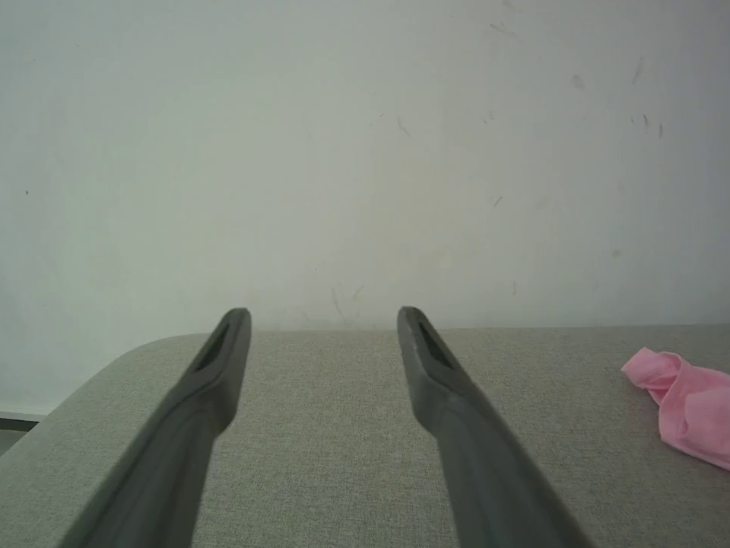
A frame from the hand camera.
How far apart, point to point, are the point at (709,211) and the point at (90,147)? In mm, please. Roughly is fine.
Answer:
873
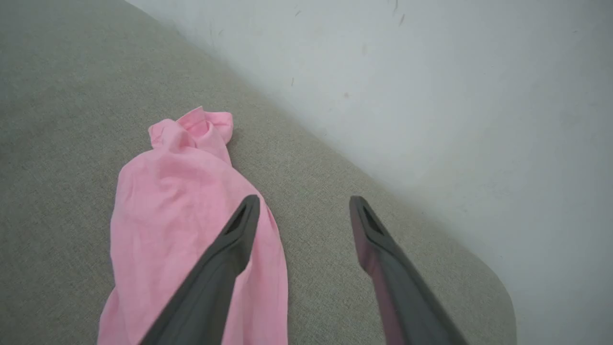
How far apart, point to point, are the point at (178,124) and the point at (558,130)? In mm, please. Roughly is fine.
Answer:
488
